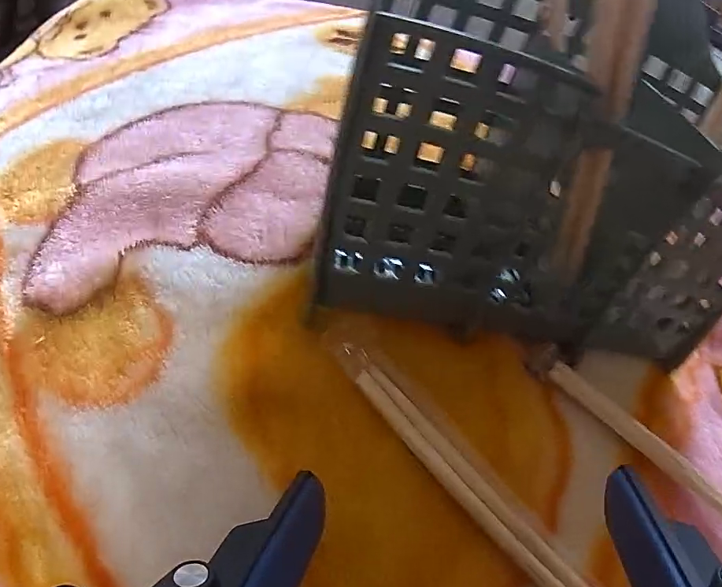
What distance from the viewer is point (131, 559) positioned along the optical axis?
107 mm

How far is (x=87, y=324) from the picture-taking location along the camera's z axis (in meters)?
0.155

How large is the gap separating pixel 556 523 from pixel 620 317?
90 mm

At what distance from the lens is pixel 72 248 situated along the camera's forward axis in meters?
0.177

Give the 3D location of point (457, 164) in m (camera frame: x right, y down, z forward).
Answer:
(0.026, -0.037, 0.133)

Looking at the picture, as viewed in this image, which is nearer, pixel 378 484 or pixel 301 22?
pixel 378 484

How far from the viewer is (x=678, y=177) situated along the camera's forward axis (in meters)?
0.126

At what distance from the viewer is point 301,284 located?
0.608 ft

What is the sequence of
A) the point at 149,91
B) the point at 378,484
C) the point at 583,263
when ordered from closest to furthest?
1. the point at 378,484
2. the point at 583,263
3. the point at 149,91

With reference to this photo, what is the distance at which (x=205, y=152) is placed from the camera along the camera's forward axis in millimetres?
234

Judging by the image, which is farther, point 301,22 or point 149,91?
point 301,22

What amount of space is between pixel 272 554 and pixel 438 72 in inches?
4.50

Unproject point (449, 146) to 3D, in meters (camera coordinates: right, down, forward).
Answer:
(0.023, -0.041, 0.130)

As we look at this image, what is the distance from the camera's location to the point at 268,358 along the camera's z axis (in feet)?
0.525

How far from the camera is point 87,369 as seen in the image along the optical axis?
0.470ft

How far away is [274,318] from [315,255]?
0.097ft

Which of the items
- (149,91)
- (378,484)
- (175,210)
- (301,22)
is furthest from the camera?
(301,22)

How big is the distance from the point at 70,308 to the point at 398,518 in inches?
5.38

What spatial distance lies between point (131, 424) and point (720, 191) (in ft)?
0.664

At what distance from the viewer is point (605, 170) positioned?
0.130m

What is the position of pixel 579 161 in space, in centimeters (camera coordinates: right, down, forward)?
(6.2, -4.1, 12.9)

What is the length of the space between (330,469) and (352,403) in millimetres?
24
